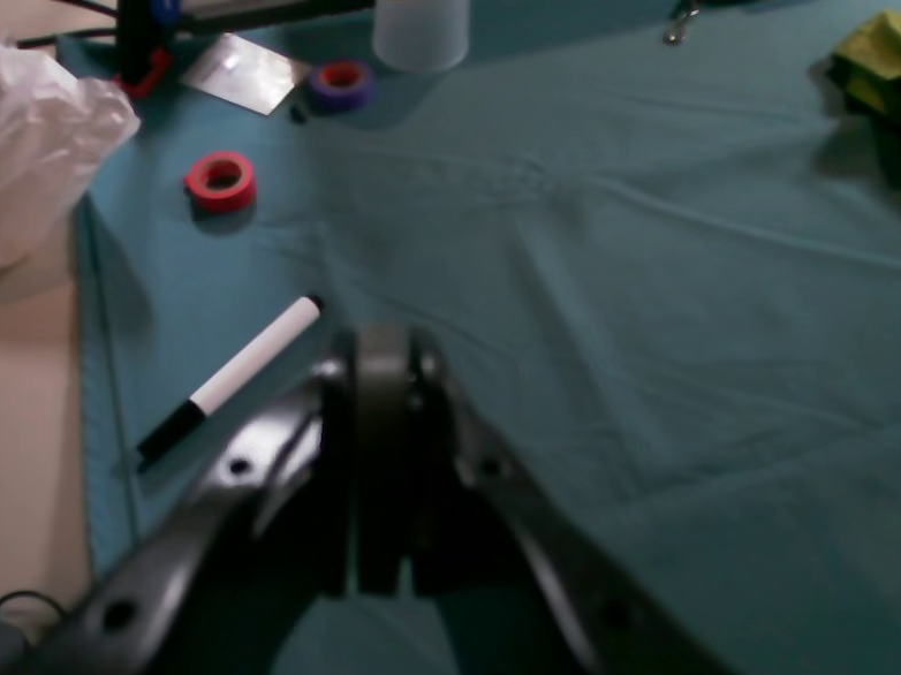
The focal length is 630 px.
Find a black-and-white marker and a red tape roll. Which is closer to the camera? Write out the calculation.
Black-and-white marker: pixel (229, 377), depth: about 36.9 cm
Red tape roll: pixel (220, 180), depth: about 46.1 cm
Depths: 36.9 < 46.1
Answer: black-and-white marker
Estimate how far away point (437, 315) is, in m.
0.40
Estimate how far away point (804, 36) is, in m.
0.55
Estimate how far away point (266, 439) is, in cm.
9.1
